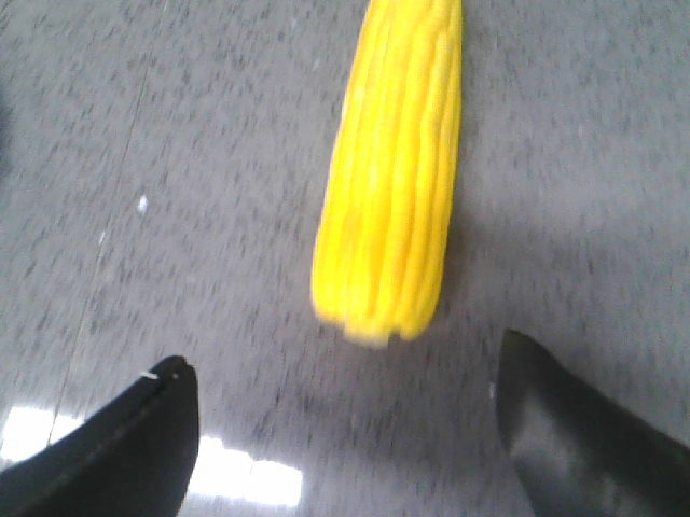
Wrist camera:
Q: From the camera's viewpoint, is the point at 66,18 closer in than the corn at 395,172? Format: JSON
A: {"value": false}
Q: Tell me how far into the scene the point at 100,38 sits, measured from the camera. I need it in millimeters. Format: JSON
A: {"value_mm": 261}
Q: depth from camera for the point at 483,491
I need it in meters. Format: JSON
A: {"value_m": 0.219}
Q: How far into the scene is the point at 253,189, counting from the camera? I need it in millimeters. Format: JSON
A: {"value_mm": 246}
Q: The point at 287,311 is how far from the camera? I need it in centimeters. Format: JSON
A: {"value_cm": 23.3}
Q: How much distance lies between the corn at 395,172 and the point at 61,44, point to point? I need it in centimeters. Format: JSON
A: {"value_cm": 18.0}
